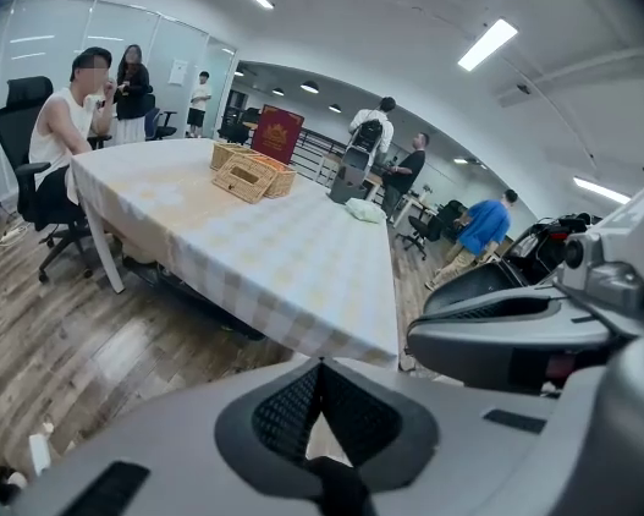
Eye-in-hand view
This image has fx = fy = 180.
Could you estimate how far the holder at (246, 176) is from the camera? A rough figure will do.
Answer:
Approx. 51 cm.
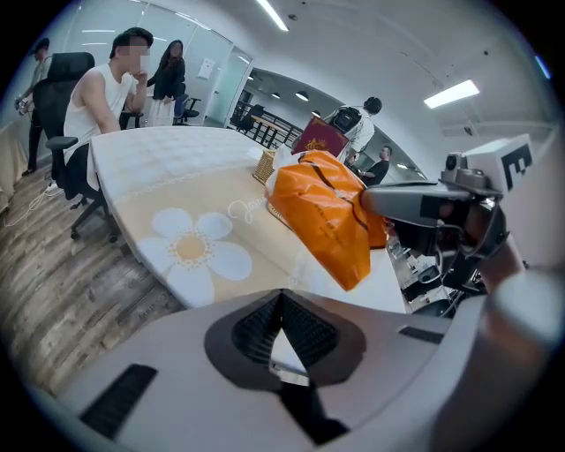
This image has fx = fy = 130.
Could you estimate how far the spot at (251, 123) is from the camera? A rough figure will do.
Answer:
Approx. 303 cm.
